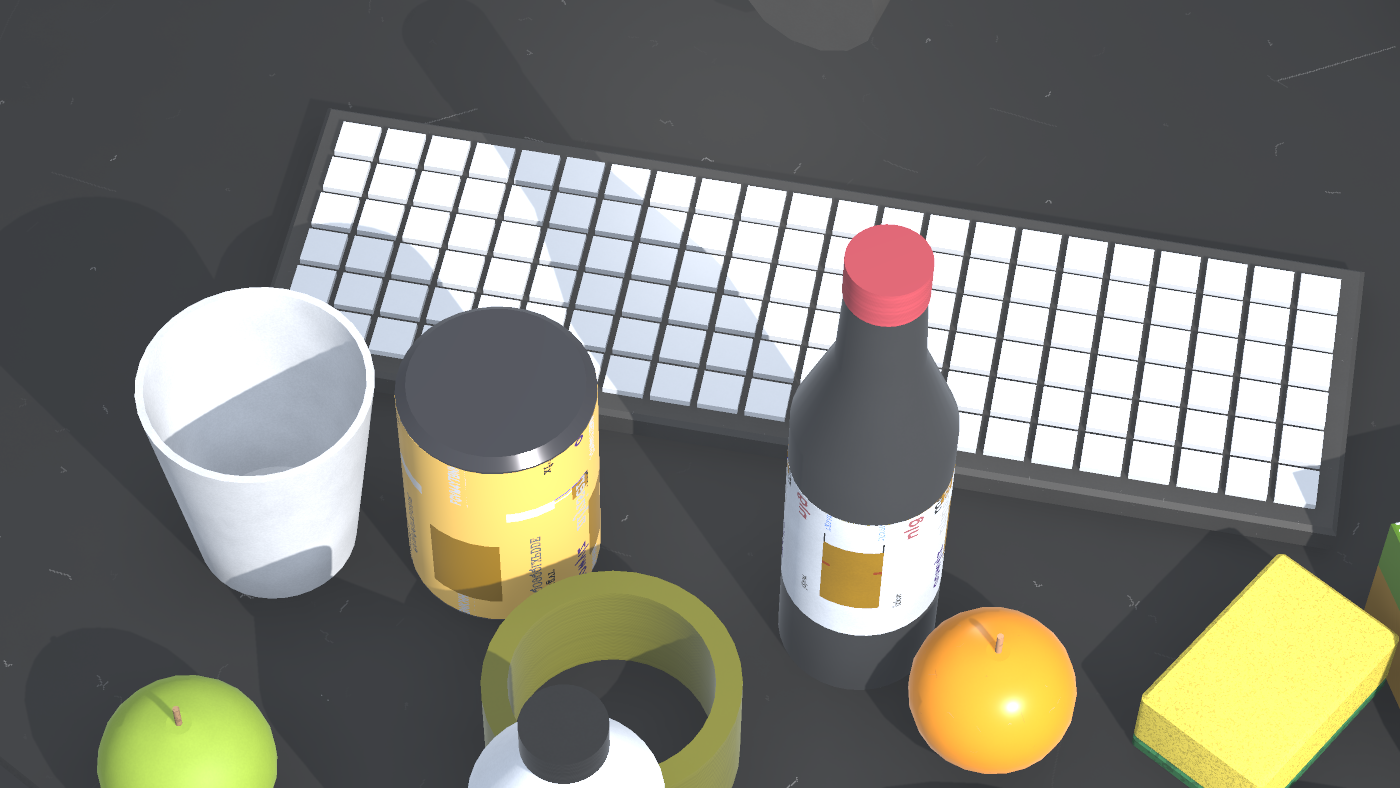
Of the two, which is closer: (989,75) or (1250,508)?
(1250,508)

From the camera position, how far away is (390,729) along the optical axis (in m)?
1.358

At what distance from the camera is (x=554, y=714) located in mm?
1179

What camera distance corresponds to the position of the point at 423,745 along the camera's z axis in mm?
1354

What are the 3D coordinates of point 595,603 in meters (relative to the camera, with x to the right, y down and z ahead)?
(-0.039, 0.078, 1.342)

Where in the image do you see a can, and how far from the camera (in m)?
(499, 457), 1.297 m

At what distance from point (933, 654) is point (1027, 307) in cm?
18.9

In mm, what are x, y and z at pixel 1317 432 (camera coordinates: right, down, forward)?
(242, 15, 1420)

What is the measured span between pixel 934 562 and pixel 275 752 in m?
0.250

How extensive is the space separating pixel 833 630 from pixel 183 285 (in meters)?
0.322

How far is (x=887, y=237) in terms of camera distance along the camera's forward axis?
3.947 ft

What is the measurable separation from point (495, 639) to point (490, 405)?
3.44 inches

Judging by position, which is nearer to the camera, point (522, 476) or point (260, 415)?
point (522, 476)

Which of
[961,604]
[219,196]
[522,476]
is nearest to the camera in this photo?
[522,476]

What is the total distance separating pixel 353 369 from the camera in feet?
4.428

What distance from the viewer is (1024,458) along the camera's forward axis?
4.641ft

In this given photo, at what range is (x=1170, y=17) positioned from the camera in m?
1.564

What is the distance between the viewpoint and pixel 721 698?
51.66 inches

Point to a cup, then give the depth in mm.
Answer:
(259,418), 1399 mm
